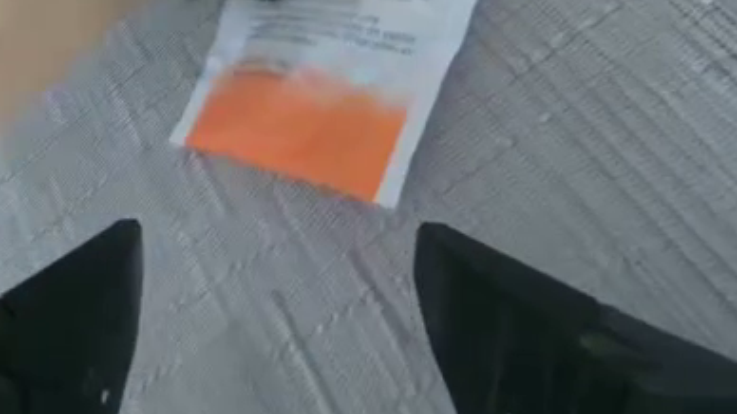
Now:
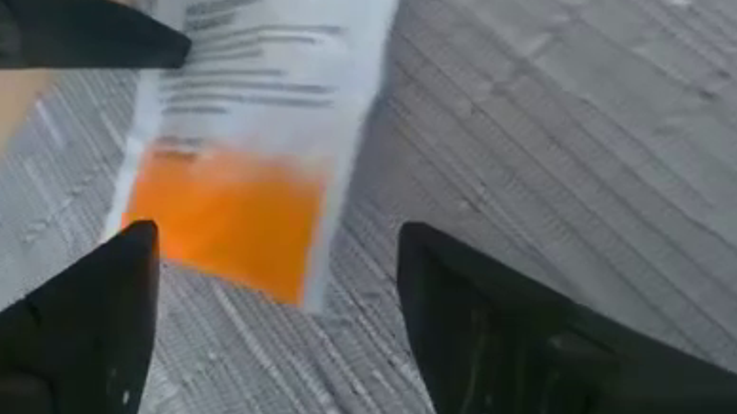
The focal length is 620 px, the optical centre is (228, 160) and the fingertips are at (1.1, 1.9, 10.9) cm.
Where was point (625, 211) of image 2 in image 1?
[650, 158]
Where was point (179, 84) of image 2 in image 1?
[273, 15]
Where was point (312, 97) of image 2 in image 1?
[399, 44]
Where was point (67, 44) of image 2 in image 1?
out of view
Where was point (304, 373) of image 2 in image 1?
[351, 264]
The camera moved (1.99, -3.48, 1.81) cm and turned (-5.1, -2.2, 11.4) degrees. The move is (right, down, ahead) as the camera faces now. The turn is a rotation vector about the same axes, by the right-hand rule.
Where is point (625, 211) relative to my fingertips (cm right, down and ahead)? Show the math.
In image 1: (650, 158)
Lens distortion: small
With the camera's turn undone = (650, 158) rotated by (5.1, 2.2, -11.4) degrees = (676, 13)
Shift in y = 13 - 211 = -198 px
Pixels from centre = 13 - 160 = -147 px
Depth = (focal length * move down - pixels from centre * move ahead) / shift = (620 * (-3.48) - (-147) * 1.81) / (-198) = (-2157.6 - (-266.07)) / (-198) = -1891.53 / (-198) = 9.6 cm
Right of the camera = (x - centre x) * depth / focal length = (625 - 228) * 9.6 / 620 = 6.1 cm
Down from the camera = (y - centre y) * depth / focal length = (211 - 160) * 9.6 / 620 = 0.8 cm
Offset = (right, down, depth) - fingertips = (6.1, 0.8, 9.6) - (1.1, 1.9, 10.9) = (5.0, -1.1, -1.3) cm
Between the fingers? no
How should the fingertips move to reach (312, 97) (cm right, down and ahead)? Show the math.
In image 1: (399, 44)
Lens distortion: small
With the camera's turn undone = (399, 44) rotated by (5.1, 2.2, -11.4) degrees = (396, -51)
Shift in y = -51 - 97 = -148 px
Pixels from centre = -51 - 160 = -211 px
Depth = (focal length * move down - pixels from centre * move ahead) / shift = (620 * (-3.48) - (-211) * 1.81) / (-148) = (-2157.6 - (-381.91)) / (-148) = -1775.69 / (-148) = 12.0 cm
Right of the camera = (x - centre x) * depth / focal length = (312 - 228) * 12.0 / 620 = 1.6 cm
Down from the camera = (y - centre y) * depth / focal length = (97 - 160) * 12.0 / 620 = -1.2 cm
Offset = (right, down, depth) - fingertips = (1.6, -1.2, 12.0) - (1.1, 1.9, 10.9) = (0.5, -3.1, 1.1) cm
Between the fingers? no
